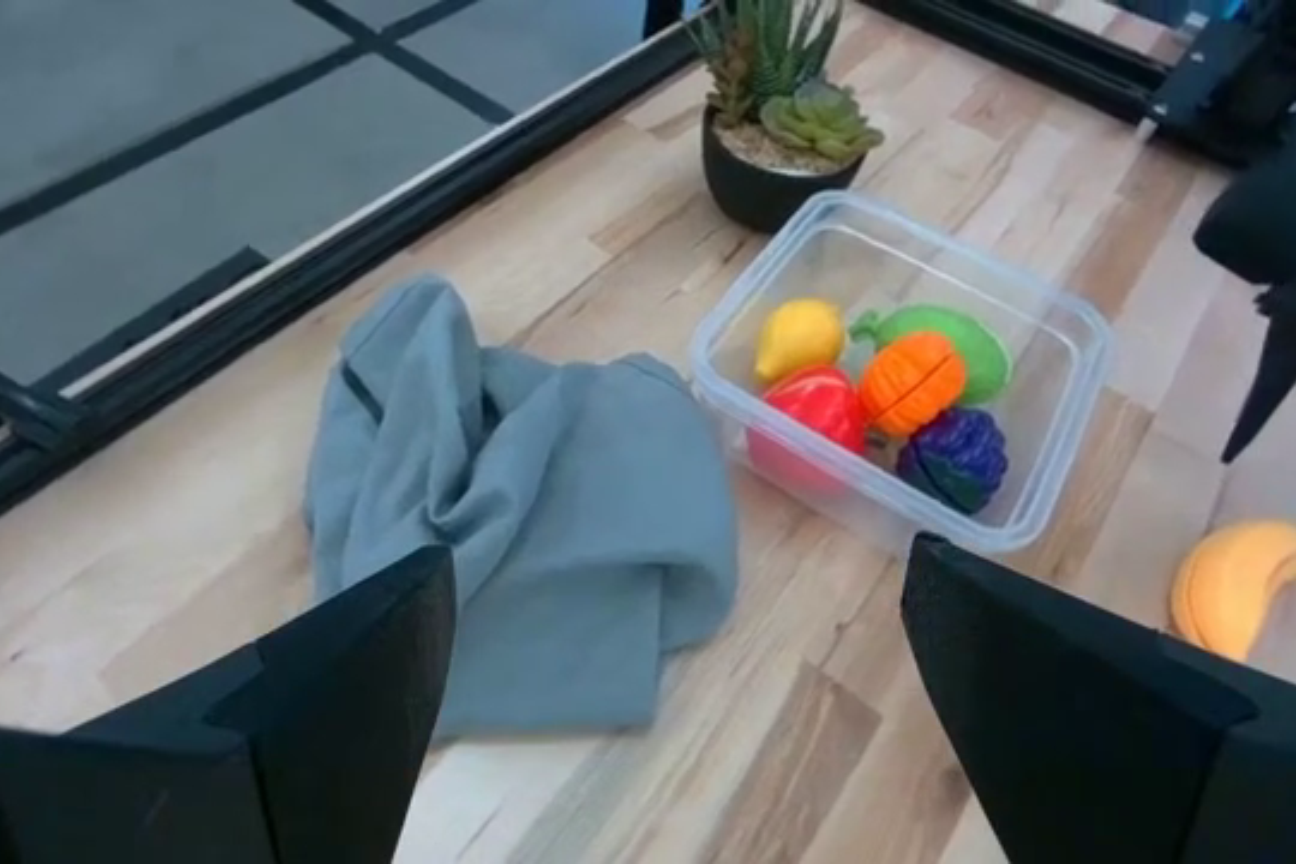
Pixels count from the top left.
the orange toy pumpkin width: 5.3 centimetres
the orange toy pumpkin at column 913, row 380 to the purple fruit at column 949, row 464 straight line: 4.3 centimetres
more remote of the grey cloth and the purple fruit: The purple fruit
